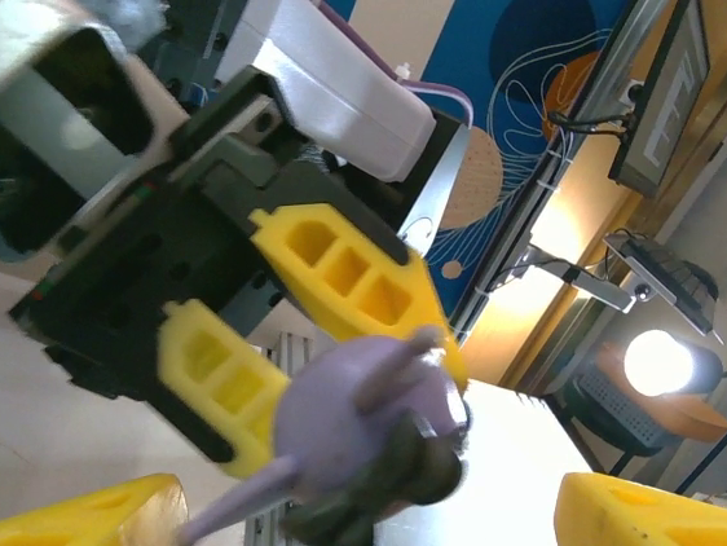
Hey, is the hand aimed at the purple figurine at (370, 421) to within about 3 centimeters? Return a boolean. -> True
